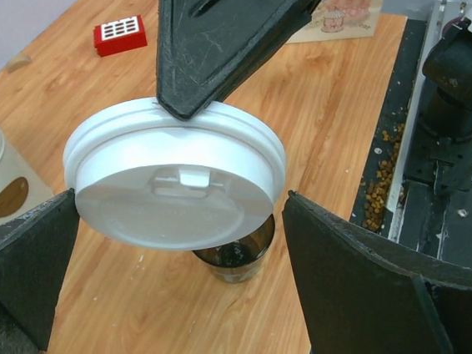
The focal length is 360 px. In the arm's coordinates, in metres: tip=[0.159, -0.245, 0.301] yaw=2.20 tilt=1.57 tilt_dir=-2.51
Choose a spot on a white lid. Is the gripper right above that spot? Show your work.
White lid: pixel (176, 182)
Where the gripper would land: (180, 199)
Offset right in the image ≈ 0.004 m
Offset up in the image ≈ -0.010 m, ignoring height (the point only appears above the landing spot because of the viewpoint)
Image right, in the arm's axes = (cos(yaw), sin(yaw)) = (cos(2.20), sin(2.20)) = (-0.589, 0.808)
Image up, in the arm's axes = (-sin(yaw), cos(yaw)) = (-0.808, -0.589)
Move = offset right × image right + offset up × image up = 0.004 × (-0.589, 0.808) + (-0.010) × (-0.808, -0.589) = (0.006, 0.009) m
New position = tip + move = (0.159, -0.245) + (0.006, 0.009) = (0.165, -0.236) m
Distance to move = √(0.006² + 0.009²) = 0.011 m
Lined up (within 0.02 m)? 0.011 < 0.02, so yes
